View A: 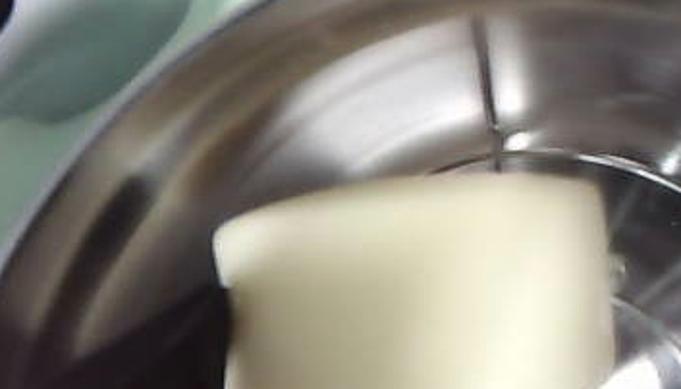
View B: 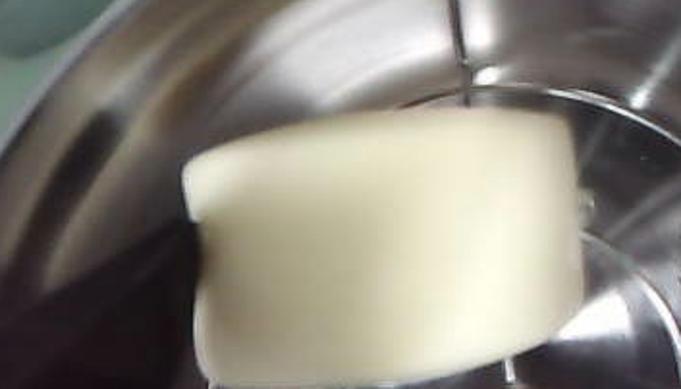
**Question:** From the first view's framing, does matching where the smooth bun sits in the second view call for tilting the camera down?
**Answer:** Yes.

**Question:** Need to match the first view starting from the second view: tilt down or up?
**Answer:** Up.

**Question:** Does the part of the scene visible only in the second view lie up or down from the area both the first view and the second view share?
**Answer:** Down.

